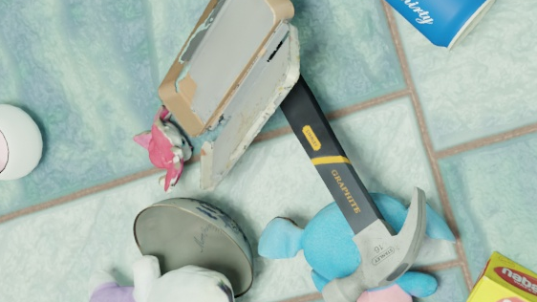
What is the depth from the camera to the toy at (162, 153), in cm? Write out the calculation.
Opposite edges: (162, 105), (167, 191)
Real span parallel to the image plane: about 10.0 cm
Apparent span = sqrt((167 - 162)^2 + (191 - 105)^2) = 86 px
Focal length: about 880 px
Distance = focal length * real span / apparent span = 880 * 10.0 / 86 = 102.3 cm
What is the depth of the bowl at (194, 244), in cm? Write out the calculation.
Opposite edges: (134, 221), (253, 260)
Real span parallel to the image plane: about 14.6 cm
Apparent span = sqrt((253 - 134)^2 + (260 - 221)^2) = 125 px
Distance = focal length * real span / apparent span = 880 * 14.6 / 125 = 102.8 cm
